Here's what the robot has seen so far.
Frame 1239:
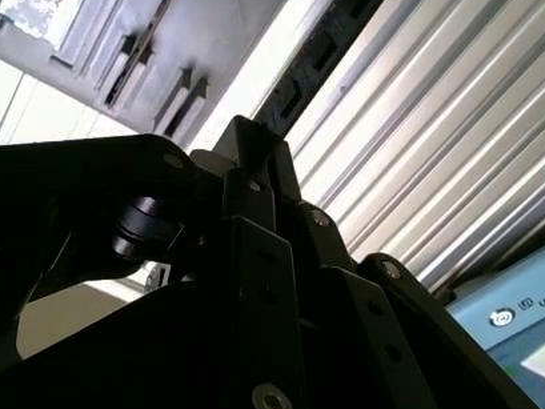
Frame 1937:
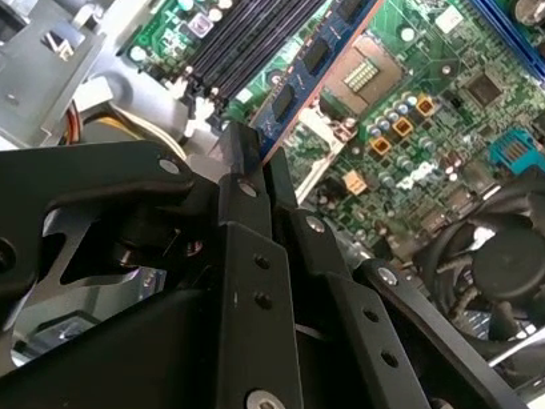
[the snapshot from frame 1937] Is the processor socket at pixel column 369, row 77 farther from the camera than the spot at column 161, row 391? Yes
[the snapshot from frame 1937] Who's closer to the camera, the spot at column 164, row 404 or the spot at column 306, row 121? spot at column 164, row 404
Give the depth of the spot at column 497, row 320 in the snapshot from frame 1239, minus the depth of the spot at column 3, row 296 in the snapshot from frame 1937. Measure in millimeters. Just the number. 306
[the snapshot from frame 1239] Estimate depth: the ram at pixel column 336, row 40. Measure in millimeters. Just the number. 143
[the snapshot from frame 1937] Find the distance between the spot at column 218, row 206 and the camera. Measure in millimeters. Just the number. 110
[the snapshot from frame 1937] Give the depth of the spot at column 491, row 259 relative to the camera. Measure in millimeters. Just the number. 306
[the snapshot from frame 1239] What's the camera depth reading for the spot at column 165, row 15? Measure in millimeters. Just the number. 269
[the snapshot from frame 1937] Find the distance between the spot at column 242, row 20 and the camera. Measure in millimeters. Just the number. 295
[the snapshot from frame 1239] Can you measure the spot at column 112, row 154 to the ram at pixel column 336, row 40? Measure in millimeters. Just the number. 74
